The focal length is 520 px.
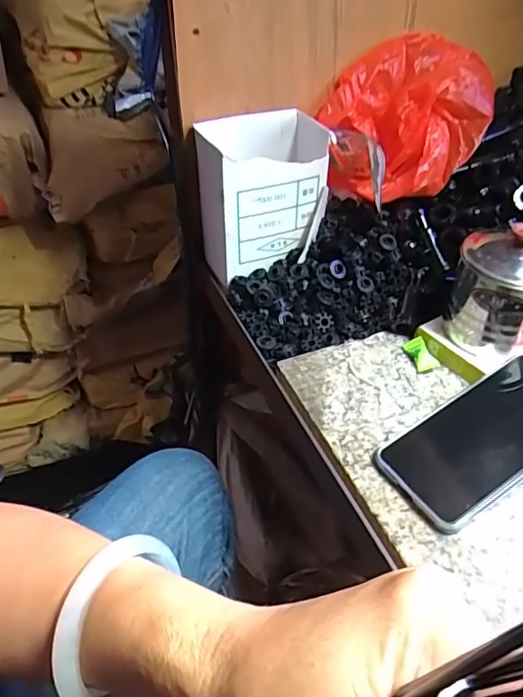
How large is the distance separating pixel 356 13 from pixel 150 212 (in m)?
0.601

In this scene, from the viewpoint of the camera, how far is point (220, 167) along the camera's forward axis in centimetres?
49.1

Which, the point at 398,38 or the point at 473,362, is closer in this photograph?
the point at 473,362

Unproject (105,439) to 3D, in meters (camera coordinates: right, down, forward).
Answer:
(-0.399, 0.231, 1.336)

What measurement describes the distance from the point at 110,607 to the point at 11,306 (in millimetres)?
951

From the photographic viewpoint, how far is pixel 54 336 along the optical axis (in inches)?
43.49

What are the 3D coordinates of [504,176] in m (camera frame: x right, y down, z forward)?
(0.247, -0.175, 0.533)

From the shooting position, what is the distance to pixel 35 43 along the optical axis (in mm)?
874

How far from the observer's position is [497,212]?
0.500m

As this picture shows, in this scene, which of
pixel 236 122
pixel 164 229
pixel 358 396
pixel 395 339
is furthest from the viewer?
pixel 164 229

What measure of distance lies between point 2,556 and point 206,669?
4.82 inches

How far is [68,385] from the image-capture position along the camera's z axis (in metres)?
1.298

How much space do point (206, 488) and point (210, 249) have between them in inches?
9.67

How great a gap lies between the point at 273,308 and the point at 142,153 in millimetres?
576

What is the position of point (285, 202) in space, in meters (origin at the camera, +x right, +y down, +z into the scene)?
(0.024, -0.150, 0.536)

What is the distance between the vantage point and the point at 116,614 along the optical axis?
0.192 meters

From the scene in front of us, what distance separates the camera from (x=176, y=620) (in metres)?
0.180

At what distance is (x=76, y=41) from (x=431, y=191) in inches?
26.10

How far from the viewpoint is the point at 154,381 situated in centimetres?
129.8

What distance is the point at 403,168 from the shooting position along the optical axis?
1.868 ft

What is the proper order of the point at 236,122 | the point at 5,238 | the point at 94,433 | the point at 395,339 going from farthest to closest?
the point at 94,433, the point at 5,238, the point at 236,122, the point at 395,339

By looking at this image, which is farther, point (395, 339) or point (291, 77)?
point (291, 77)
